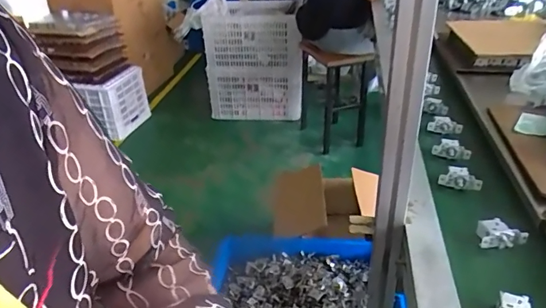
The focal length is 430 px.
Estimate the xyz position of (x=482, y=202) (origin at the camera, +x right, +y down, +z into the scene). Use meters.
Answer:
(0.341, 0.079, 0.704)

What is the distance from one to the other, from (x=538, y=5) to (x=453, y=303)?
221.5cm

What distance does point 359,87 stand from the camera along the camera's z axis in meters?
2.75

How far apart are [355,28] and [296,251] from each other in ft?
3.79

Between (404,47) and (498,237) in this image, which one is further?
(498,237)

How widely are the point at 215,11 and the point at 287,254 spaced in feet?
5.36

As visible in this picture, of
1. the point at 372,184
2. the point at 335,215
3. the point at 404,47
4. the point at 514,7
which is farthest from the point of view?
the point at 514,7

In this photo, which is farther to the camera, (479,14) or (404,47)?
(479,14)

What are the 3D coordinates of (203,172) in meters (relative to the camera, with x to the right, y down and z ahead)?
(-0.336, 0.087, 2.081)

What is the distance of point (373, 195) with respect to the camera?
1.67 metres

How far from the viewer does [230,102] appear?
2.61 metres

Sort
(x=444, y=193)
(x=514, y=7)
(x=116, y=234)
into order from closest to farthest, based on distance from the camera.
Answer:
(x=116, y=234) → (x=444, y=193) → (x=514, y=7)

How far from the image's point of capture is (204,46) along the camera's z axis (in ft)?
8.16

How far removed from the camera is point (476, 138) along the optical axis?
2.727 feet

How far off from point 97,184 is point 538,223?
62.3 cm

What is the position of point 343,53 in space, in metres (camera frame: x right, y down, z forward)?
(0.353, -0.506, 2.173)

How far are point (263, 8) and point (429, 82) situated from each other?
164.0 centimetres

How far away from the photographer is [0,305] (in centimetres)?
16.9

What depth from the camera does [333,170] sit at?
2.13 m

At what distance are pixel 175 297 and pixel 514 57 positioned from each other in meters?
1.20

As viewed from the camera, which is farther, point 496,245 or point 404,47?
point 496,245

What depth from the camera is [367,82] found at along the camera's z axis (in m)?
2.61

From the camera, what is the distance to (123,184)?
0.901 ft
